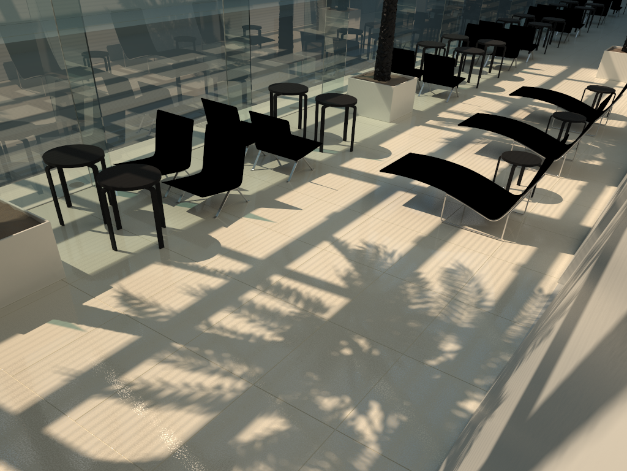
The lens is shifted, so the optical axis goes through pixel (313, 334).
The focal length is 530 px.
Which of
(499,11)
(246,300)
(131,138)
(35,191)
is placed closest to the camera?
(246,300)

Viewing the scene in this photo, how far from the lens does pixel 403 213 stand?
7.17 meters

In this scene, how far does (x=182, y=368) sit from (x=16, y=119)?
158 inches

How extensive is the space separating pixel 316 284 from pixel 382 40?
21.8ft

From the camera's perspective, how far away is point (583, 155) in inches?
366

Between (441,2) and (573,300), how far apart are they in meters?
14.6

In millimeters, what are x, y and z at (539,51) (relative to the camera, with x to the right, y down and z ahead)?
(7116, -8912, 16790)

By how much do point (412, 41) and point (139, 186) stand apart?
416 inches

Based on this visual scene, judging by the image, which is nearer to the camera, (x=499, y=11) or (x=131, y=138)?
(x=131, y=138)

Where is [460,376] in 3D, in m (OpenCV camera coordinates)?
(1.29, 0.36, 4.66)

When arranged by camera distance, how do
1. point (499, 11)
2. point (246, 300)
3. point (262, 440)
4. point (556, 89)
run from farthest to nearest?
1. point (499, 11)
2. point (556, 89)
3. point (246, 300)
4. point (262, 440)

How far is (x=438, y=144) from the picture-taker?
371 inches

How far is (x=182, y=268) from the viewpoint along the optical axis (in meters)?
5.85

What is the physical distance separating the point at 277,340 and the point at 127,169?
2.79 m

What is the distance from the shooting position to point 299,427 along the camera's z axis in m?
4.12

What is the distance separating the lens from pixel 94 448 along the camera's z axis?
12.7 ft

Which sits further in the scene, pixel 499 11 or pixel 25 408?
pixel 499 11

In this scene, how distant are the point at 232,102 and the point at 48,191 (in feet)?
11.5

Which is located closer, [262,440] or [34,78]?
[262,440]

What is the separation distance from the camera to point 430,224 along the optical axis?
6.94 m

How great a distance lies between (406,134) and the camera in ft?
32.1

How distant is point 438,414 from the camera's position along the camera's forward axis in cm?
429

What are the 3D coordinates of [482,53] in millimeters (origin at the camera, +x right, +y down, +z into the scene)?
(3861, -6444, 12220)
